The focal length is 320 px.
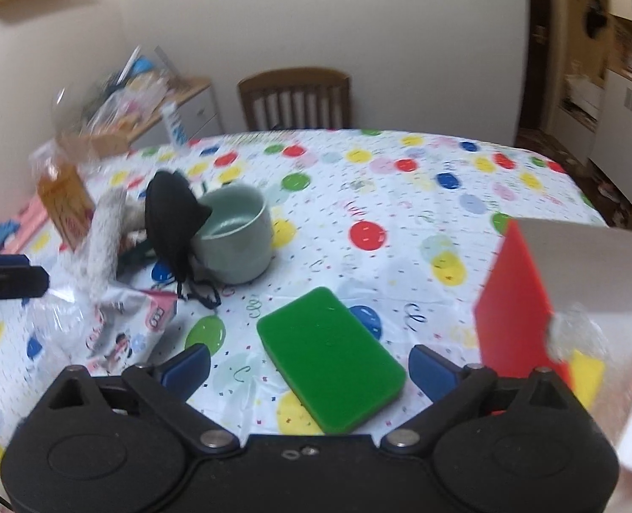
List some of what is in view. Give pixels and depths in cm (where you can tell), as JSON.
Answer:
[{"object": "dotted tablecloth", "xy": [403, 205], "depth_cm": 38.7}, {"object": "red box", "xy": [513, 299], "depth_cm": 17.9}, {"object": "yellow sponge", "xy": [587, 377]}, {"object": "patterned packet", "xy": [136, 328], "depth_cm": 24.0}, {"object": "green sponge", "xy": [331, 358], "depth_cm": 21.3}]

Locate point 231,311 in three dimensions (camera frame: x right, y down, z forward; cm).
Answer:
(-8.0, 5.2, 28.8)

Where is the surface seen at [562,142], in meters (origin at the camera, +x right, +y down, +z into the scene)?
(2.193, -1.055, 2.033)

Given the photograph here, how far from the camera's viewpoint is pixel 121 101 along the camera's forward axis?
729mm

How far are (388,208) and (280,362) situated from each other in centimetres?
24.4

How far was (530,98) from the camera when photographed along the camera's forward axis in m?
2.13

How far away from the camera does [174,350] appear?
261 millimetres

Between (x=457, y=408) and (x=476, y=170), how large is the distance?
47.1cm

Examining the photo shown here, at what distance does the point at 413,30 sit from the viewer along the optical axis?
88.4 centimetres

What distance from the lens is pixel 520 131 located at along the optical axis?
2.27 m

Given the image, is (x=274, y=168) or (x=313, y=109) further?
(x=313, y=109)

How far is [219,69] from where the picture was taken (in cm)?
106.0

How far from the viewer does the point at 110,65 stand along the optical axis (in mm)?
878

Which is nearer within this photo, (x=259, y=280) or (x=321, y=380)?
(x=321, y=380)

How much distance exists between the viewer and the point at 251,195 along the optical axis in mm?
312

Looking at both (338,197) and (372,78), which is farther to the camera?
(372,78)

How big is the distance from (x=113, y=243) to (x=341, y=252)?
0.25 m
